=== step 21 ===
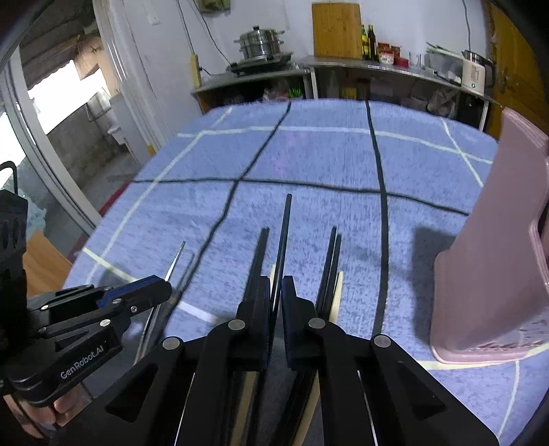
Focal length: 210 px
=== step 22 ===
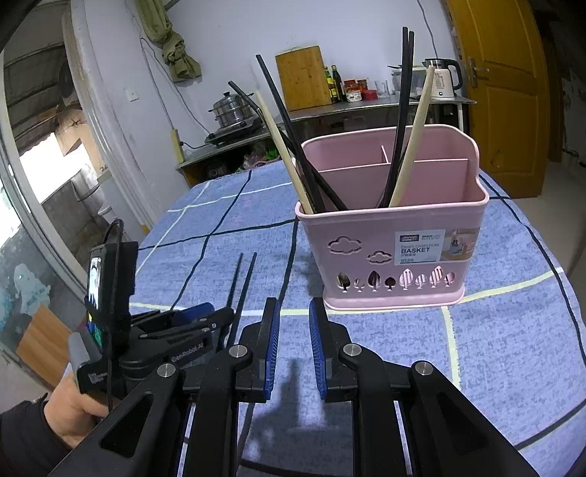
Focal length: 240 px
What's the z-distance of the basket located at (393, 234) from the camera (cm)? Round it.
15 centimeters.
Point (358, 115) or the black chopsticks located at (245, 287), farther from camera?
Point (358, 115).
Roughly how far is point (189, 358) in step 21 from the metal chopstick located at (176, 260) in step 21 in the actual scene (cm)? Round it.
15 centimeters.
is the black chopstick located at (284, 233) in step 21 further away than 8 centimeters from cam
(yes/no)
Yes.
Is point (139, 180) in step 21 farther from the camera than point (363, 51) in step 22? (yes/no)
No.
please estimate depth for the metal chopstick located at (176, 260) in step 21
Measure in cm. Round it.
19 centimeters.
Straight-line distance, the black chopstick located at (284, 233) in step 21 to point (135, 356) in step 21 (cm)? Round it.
18 centimeters.
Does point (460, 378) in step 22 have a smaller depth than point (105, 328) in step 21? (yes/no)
No.
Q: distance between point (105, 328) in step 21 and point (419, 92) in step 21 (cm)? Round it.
164 centimeters.
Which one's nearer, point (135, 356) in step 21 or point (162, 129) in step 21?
Point (135, 356) in step 21.
